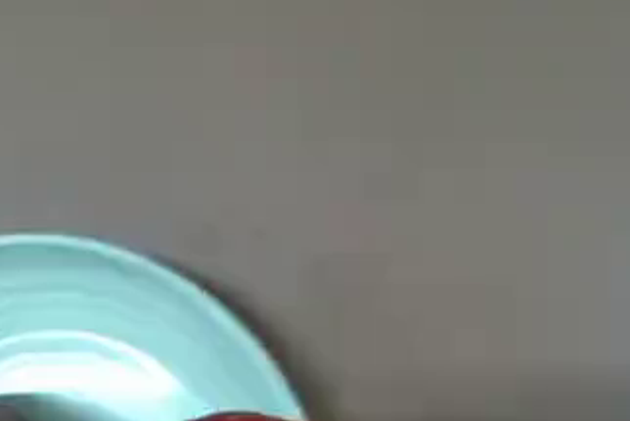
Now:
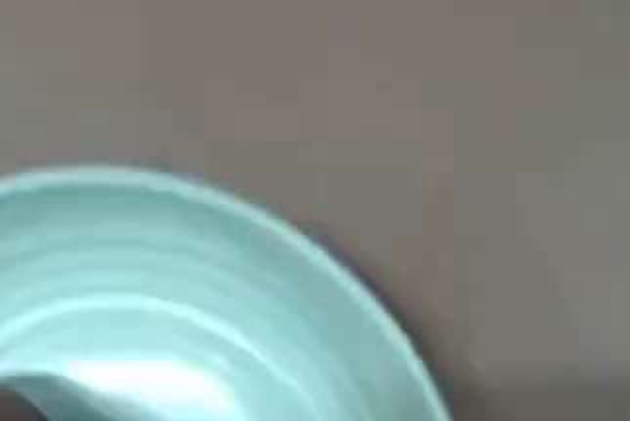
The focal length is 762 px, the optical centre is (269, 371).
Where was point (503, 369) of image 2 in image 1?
[379, 392]
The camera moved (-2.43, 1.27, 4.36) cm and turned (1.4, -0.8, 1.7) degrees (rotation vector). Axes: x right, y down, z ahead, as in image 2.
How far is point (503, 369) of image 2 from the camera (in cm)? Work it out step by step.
In image 1: (379, 392)
Lens distortion: small
Corrected for the turn = (379, 392) rotated by (-1.4, 0.8, -1.7) degrees = (391, 407)
Disparity in x = 391 − 503 = -112 px
Pixels from centre = 391 − 269 = 122 px
Depth = (focal length × move right − pixels from centre × move ahead) / disparity = (762 × (-2.43) − 122 × 4.36) / (-112) = (-1851.66 − 531.92) / (-112) = -2383.58 / (-112) = 21.3 cm
